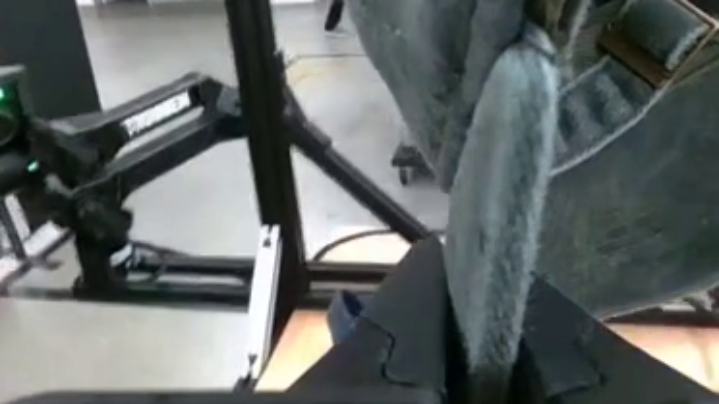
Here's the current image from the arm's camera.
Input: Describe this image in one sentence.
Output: A wrist camera view shows dark gripper jaws at a fuzzy grey fabric item, with a black metal frame and a black robot arm on the left above a pale grey floor.
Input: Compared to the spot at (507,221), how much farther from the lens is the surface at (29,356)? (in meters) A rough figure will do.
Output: 2.1 m
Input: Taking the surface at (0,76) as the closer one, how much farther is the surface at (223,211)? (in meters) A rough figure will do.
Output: 2.4 m
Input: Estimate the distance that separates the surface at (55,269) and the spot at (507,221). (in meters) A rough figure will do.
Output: 3.0 m
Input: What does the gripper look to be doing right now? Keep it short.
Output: It seems to be handling or picking up a soft, fuzzy grey item.
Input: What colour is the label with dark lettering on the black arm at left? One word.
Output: White
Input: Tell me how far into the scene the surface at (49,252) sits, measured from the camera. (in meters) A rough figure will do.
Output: 2.9 m
